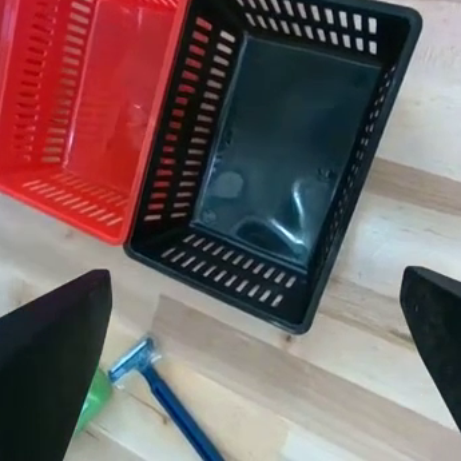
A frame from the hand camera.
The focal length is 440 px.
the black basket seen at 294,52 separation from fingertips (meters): 0.18
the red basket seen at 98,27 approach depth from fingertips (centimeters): 23
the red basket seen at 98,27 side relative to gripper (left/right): left
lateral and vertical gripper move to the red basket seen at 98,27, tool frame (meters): 0.10 left; 0.07 up
